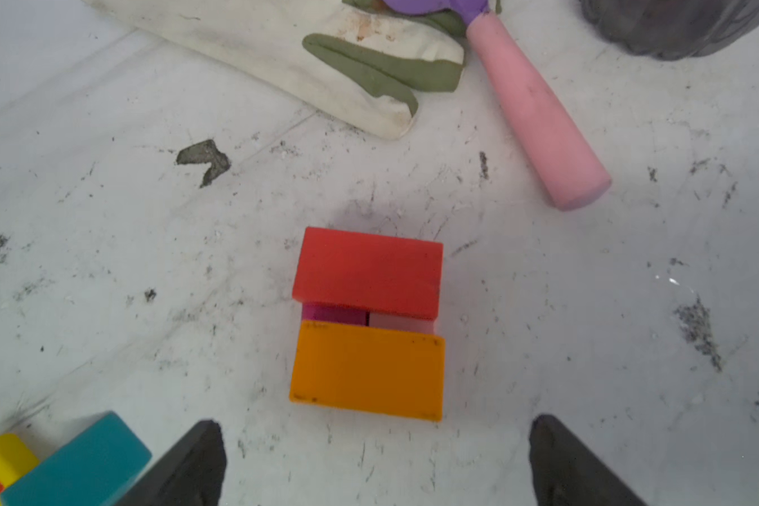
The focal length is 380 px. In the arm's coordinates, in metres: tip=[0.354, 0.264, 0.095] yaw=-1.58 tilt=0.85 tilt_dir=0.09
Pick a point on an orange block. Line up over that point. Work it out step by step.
Orange block: at (362, 367)
Where the gripper would land: (384, 417)
Gap right in the picture ≈ -0.008 m
Gap up in the picture ≈ 0.016 m
Picture right, in the arm's axes = (cos(yaw), sin(yaw)) = (cos(-1.58), sin(-1.58)) = (-0.009, -1.000)
Picture up, in the arm's axes = (-sin(yaw), cos(yaw)) = (1.000, -0.009)
Move = gap right * picture right + gap up * picture up = -0.008 * (-0.009, -1.000) + 0.016 * (1.000, -0.009) = (0.016, 0.008) m
New position = tip + move = (0.354, 0.264) + (0.016, 0.008) = (0.370, 0.272) m
Distance to move = sqrt(0.016^2 + 0.008^2) = 0.018 m
Lined up already (within 0.02 m)? 0.018 < 0.02, so yes
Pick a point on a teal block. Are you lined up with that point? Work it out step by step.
Teal block: at (54, 504)
Where the gripper would land: (384, 417)
Gap right in the picture ≈ -0.129 m
Gap up in the picture ≈ -0.029 m
Picture right, in the arm's axes = (cos(yaw), sin(yaw)) = (cos(-1.58), sin(-1.58)) = (-0.009, -1.000)
Picture up, in the arm's axes = (-sin(yaw), cos(yaw)) = (1.000, -0.009)
Move = gap right * picture right + gap up * picture up = -0.129 * (-0.009, -1.000) + (-0.029) * (1.000, -0.009) = (-0.028, 0.129) m
New position = tip + move = (0.354, 0.264) + (-0.028, 0.129) = (0.326, 0.393) m
Distance to move = sqrt((-0.028)^2 + 0.129^2) = 0.132 m
Lined up (within 0.02 m)? 0.132 >= 0.02, so no
